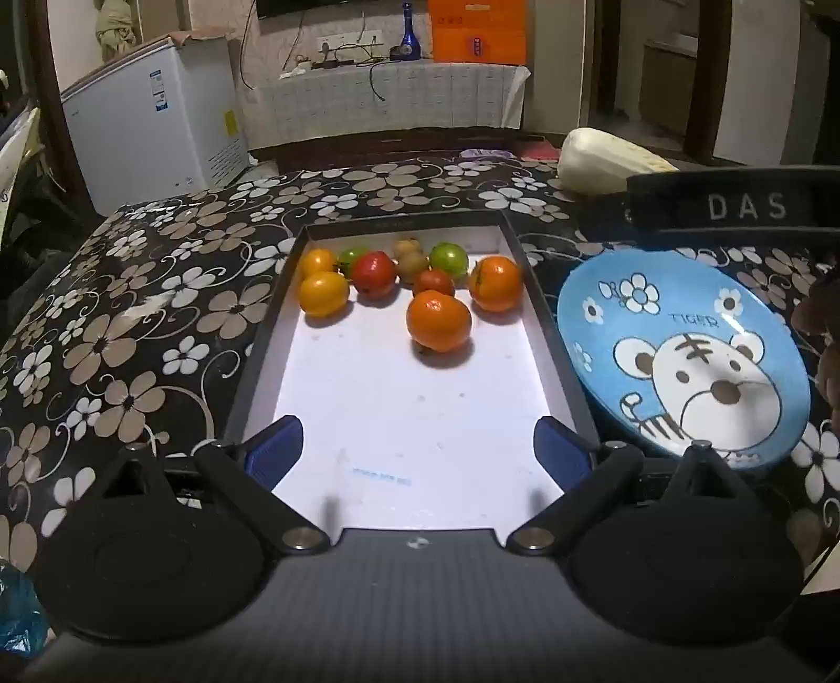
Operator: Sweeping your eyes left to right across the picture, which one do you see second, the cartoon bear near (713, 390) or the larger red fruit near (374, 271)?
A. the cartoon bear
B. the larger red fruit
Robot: A. the cartoon bear
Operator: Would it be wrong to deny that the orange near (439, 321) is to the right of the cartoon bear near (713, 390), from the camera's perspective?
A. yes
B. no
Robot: B. no
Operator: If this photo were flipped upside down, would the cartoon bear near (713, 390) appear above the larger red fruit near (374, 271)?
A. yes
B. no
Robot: A. yes
